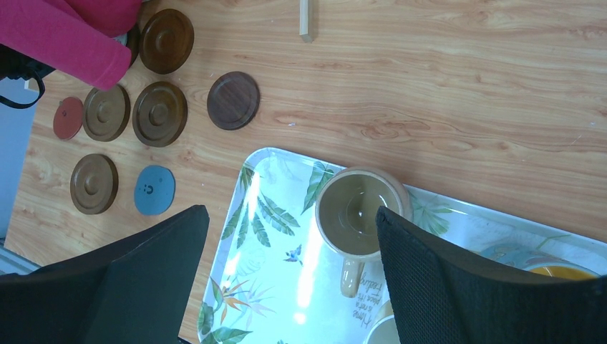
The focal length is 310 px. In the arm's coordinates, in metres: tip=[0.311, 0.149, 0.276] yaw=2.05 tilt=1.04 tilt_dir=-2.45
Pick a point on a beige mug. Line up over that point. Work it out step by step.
Beige mug: at (363, 189)
Going straight down, the gripper lands at: (359, 211)
Gap right in the picture: about 0.008 m
Gap up in the picture: about 0.023 m
Picture right, in the arm's axes = (cos(yaw), sin(yaw)) = (cos(2.05), sin(2.05)) = (-0.461, 0.887)
Picture up, in the arm's axes = (-sin(yaw), cos(yaw)) = (-0.887, -0.461)
Move = gap right * picture right + gap up * picture up = 0.008 * (-0.461, 0.887) + 0.023 * (-0.887, -0.461) = (-0.024, -0.004) m
New position = tip + move = (0.311, 0.149) + (-0.024, -0.004) = (0.287, 0.145) m
Distance to move = sqrt((-0.024)^2 + (-0.004)^2) = 0.024 m
Already lined up (within 0.02 m)? 0.024 >= 0.02, so no
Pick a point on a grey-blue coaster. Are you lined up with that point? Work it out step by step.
Grey-blue coaster: at (154, 188)
Going straight down, the gripper lands at: (359, 211)
Gap right in the picture: about -0.344 m
Gap up in the picture: about 0.039 m
Picture right, in the arm's axes = (cos(yaw), sin(yaw)) = (cos(2.05), sin(2.05)) = (-0.461, 0.887)
Picture up, in the arm's axes = (-sin(yaw), cos(yaw)) = (-0.887, -0.461)
Move = gap right * picture right + gap up * picture up = -0.344 * (-0.461, 0.887) + 0.039 * (-0.887, -0.461) = (0.124, -0.323) m
New position = tip + move = (0.311, 0.149) + (0.124, -0.323) = (0.435, -0.174) m
Distance to move = sqrt(0.124^2 + (-0.323)^2) = 0.346 m
Lined up (within 0.02 m)? 0.346 >= 0.02, so no
